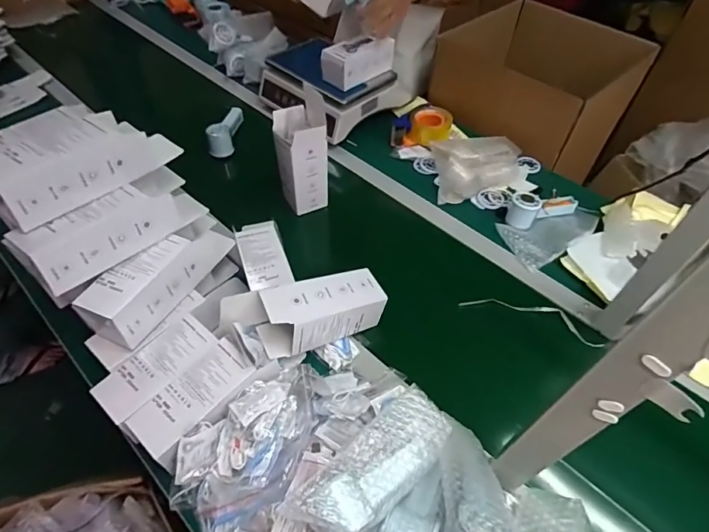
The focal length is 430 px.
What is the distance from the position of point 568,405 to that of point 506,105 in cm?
106.2

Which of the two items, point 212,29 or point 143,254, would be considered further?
point 212,29

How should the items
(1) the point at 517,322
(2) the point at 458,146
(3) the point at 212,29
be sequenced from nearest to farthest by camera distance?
(1) the point at 517,322, (2) the point at 458,146, (3) the point at 212,29

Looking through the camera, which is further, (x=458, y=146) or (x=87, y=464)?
(x=87, y=464)

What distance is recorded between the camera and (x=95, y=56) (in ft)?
4.982

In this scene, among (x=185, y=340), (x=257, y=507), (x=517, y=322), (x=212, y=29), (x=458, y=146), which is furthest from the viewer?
(x=212, y=29)

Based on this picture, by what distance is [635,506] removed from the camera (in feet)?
4.056

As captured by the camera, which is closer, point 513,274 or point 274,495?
point 274,495

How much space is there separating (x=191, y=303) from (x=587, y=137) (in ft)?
3.572

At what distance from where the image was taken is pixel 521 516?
500 mm

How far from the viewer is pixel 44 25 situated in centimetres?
138.7

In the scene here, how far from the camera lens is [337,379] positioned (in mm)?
652

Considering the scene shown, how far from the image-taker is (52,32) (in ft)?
4.535

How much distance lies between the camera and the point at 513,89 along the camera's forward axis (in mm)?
1198

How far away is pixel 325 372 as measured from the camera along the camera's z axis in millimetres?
674

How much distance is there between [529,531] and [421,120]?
843mm

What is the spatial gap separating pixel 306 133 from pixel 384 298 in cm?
32.8

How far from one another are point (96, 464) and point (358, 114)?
184.2 centimetres

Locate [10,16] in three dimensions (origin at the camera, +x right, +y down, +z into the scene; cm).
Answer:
(-110.8, -80.3, 138.9)

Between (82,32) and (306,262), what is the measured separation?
1.200 meters

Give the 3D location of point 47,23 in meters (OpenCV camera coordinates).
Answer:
(-0.991, -0.783, 1.394)

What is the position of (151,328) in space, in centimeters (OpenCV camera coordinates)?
(-29.3, 9.0, 62.3)

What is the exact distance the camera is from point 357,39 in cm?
98.1
